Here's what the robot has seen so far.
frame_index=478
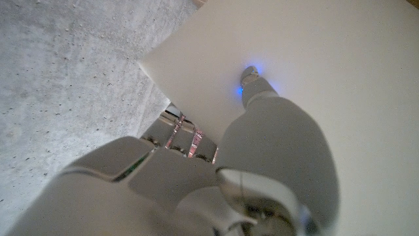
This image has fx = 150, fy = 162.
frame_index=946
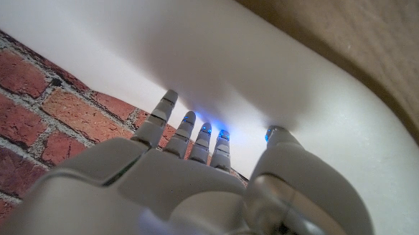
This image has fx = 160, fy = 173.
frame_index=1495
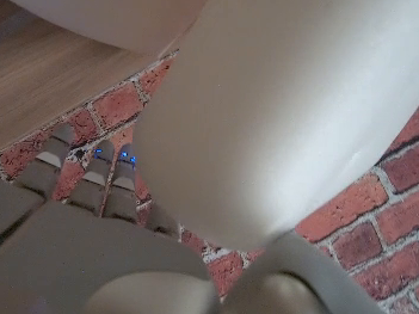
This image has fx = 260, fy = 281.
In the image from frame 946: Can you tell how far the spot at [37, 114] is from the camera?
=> Depth: 315 millimeters.
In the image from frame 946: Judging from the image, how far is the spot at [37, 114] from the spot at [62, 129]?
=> 49 millimeters
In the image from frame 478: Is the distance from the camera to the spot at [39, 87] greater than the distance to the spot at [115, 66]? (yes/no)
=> No
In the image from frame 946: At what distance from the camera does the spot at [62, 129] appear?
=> It's 327 millimeters away.
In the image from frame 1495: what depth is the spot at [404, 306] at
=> The camera is 588 millimeters from the spot at [404, 306].
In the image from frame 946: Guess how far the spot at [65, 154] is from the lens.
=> About 323 millimeters.
